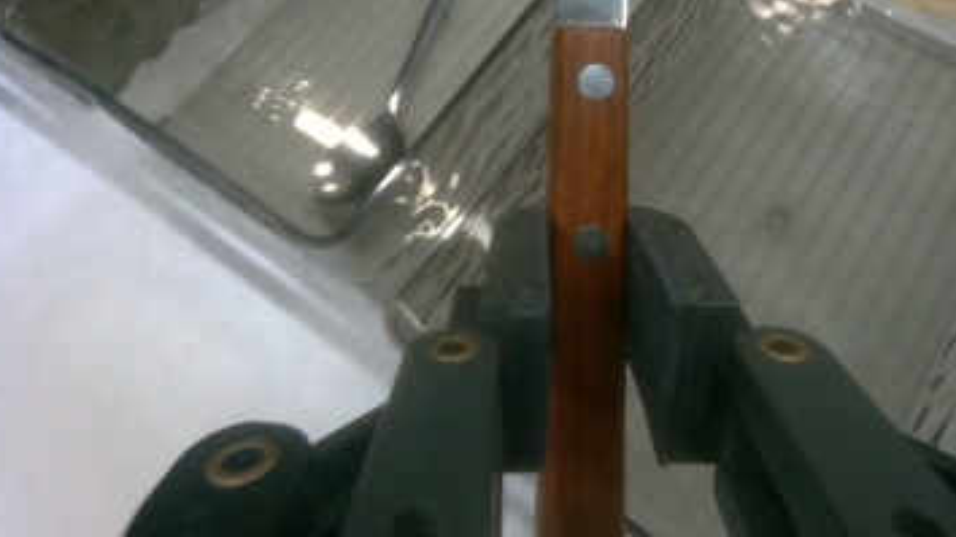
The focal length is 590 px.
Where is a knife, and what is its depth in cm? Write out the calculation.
Location: (584, 473)
Opposite edges: (549, 212), (625, 213)
Apparent size = sqrt((625 - 549)^2 + (213 - 212)^2) = 76 px
Physical size: about 1.1 cm
Depth = focal length * physical size / apparent size = 590 * 1.1 / 76 = 8.5 cm
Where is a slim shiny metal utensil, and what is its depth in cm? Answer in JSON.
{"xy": [349, 174], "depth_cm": 25.1}
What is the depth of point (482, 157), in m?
0.216
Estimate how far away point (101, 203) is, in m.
0.255
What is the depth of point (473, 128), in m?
0.196
